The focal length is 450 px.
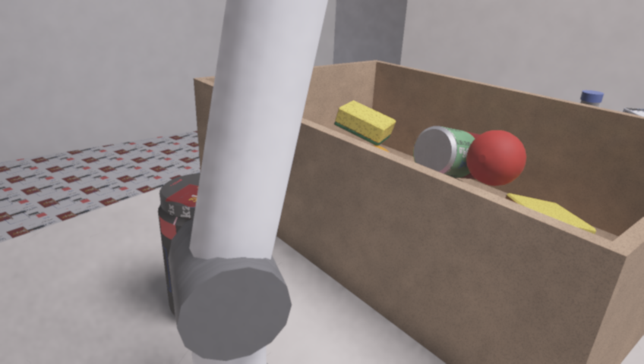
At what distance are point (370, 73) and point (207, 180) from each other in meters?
0.72

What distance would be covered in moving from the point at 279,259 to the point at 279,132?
0.34 meters

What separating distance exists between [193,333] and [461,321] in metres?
0.24

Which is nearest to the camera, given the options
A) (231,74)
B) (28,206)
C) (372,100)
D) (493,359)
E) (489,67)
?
(231,74)

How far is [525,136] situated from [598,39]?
1.358ft

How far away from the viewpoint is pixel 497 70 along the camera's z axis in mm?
1079

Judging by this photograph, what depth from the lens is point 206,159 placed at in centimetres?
24.1

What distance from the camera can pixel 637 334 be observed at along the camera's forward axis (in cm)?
42.1

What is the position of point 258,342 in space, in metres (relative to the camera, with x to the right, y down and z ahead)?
(-0.038, 0.096, 0.267)

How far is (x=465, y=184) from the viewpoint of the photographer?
358 millimetres

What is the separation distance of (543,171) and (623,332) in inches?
14.66

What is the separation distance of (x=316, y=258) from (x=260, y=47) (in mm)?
361

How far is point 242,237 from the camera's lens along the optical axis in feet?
0.81

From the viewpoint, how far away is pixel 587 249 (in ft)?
0.94

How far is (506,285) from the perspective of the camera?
0.34 metres

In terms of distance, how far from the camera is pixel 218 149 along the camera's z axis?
23.3 centimetres

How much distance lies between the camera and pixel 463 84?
766mm

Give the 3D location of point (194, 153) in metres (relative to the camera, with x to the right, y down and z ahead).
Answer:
(-0.798, -0.179, 2.812)

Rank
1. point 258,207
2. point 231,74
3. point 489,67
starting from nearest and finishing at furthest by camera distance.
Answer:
point 231,74 → point 258,207 → point 489,67

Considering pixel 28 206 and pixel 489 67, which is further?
pixel 28 206

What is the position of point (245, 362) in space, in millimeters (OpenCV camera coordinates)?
(-48, 115, 284)

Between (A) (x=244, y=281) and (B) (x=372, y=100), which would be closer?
(A) (x=244, y=281)

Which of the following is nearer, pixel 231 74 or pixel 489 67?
pixel 231 74
